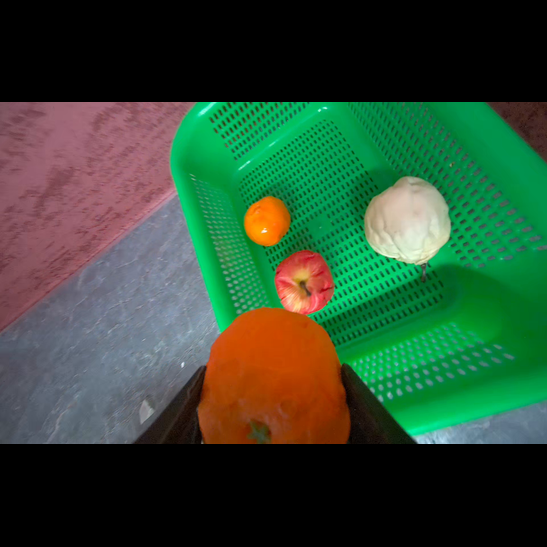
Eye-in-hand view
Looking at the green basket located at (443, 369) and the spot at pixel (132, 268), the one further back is the spot at pixel (132, 268).
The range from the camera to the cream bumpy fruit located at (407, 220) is 17 cm.
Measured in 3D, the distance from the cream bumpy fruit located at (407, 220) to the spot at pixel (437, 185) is 6 cm.
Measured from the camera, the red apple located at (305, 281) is 20 cm away.
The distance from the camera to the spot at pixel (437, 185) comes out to 18 cm.
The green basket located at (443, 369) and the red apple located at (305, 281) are 12 cm apart.
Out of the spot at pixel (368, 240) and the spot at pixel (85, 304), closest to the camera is the spot at pixel (368, 240).
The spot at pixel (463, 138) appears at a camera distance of 15 cm.
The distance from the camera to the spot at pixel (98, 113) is 25 cm.
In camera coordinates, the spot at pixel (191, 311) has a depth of 32 cm.
